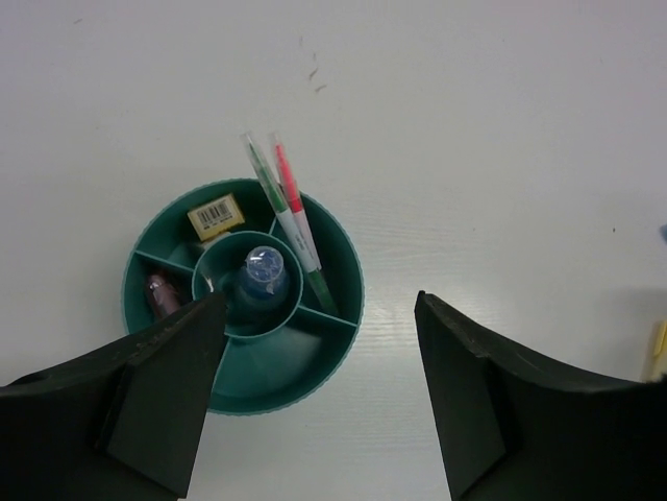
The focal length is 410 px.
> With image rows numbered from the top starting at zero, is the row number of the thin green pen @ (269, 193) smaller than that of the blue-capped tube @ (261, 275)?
yes
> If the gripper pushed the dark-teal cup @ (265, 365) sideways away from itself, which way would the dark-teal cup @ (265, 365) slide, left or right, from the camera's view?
left
